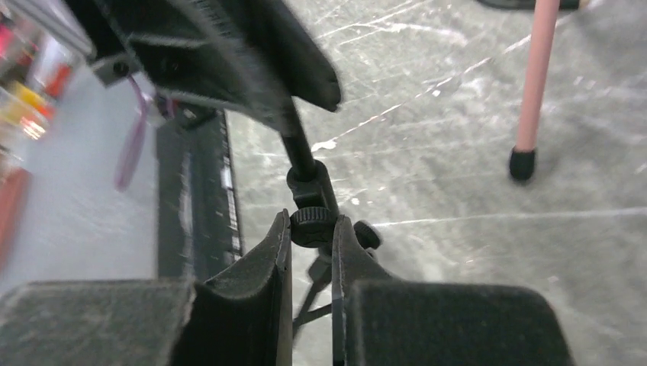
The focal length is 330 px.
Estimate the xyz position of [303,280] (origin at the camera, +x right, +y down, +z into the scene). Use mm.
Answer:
(-25, 94, 314)

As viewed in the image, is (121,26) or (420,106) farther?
(420,106)

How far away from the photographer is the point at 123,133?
569 mm

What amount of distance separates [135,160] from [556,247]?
0.551 metres

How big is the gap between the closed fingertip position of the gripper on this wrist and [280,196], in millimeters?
227

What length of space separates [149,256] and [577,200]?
451 millimetres

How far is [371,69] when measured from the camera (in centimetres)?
39.8

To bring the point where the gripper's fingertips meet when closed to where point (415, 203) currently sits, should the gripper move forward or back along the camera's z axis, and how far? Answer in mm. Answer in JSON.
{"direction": "forward", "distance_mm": 153}

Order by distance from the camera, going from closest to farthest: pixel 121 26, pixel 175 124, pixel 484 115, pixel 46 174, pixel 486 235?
pixel 121 26 → pixel 486 235 → pixel 484 115 → pixel 175 124 → pixel 46 174

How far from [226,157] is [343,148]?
0.552 feet

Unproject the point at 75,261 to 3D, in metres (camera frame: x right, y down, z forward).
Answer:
(-0.363, 0.115, 0.468)

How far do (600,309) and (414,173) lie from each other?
16.8 centimetres

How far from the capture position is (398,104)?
35.9 cm

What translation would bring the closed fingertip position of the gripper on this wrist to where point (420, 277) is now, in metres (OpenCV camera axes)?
(0.081, 0.060, 0.124)

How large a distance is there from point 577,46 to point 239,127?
0.385m

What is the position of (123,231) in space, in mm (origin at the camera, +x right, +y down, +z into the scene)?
(-283, 69, 452)

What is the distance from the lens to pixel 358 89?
15.44 inches

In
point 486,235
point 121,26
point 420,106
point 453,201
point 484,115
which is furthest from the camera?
point 420,106

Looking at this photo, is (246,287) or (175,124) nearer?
(246,287)

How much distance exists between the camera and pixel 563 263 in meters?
0.237

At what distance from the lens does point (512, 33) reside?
1.111ft

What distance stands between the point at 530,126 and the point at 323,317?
229 mm

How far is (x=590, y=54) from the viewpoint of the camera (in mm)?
296

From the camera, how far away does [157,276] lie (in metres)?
0.388

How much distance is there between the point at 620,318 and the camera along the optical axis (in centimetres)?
21.2

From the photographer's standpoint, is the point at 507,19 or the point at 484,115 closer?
the point at 484,115

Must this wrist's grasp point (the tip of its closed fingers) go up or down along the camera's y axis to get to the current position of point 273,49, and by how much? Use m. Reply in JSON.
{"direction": "up", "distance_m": 0.059}
